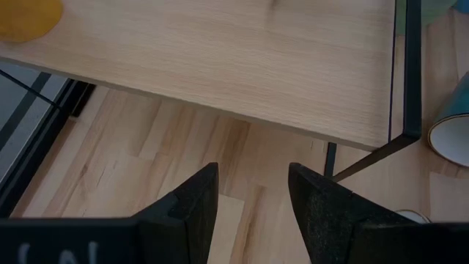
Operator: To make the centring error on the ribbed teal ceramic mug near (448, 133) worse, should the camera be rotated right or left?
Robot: Left.
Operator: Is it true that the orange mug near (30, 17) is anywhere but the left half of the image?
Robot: No.
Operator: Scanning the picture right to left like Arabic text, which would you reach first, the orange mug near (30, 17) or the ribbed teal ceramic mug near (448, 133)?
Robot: The ribbed teal ceramic mug.
